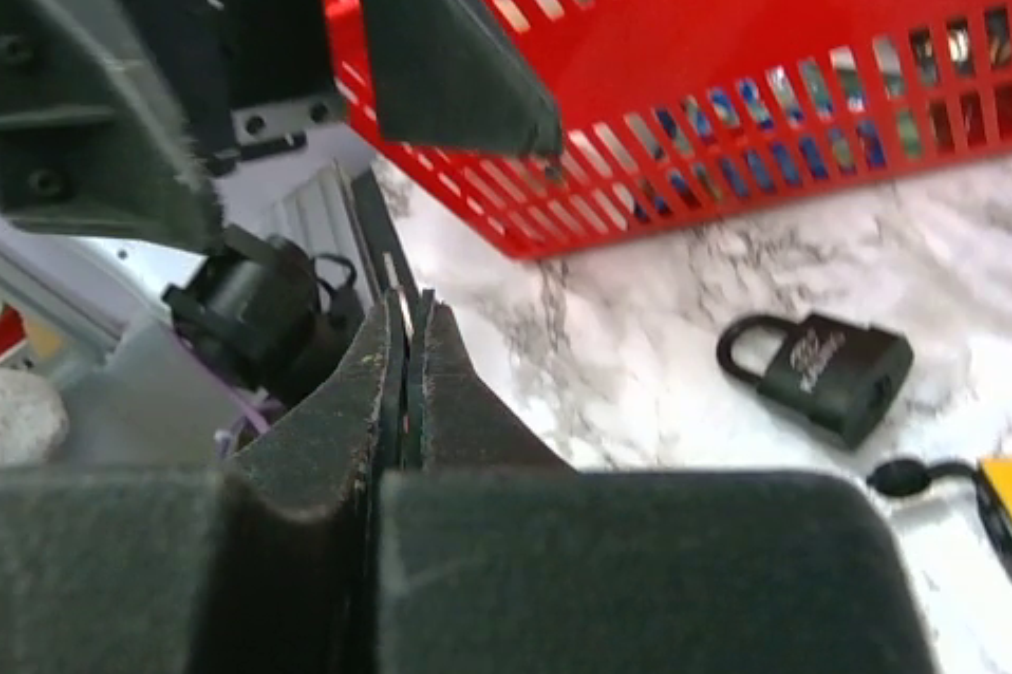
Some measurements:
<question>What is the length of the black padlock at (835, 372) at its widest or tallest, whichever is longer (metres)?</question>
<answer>approximately 0.082 m</answer>
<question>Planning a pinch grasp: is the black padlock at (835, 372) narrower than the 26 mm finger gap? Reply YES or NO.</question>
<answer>NO</answer>
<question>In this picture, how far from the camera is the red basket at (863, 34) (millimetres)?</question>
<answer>approximately 372 mm</answer>
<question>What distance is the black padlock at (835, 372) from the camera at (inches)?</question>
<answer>approximately 14.6 in</answer>
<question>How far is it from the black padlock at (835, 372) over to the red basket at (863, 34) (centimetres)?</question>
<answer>approximately 15.3 cm</answer>
